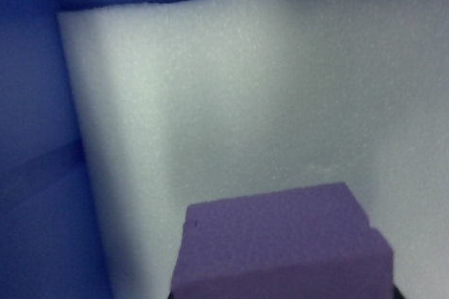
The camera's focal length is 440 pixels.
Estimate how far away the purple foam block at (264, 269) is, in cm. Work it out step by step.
Physical size: about 5.5 cm
Endpoints: (175, 269), (392, 269)
Size in the image = 392 - 175 = 217 px
Distance from the camera = focal length * physical size / size in the image = 440 * 5.5 / 217 = 11.2 cm
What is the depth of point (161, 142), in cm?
18.8
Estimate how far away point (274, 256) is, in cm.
11.2
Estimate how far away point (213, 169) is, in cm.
19.1
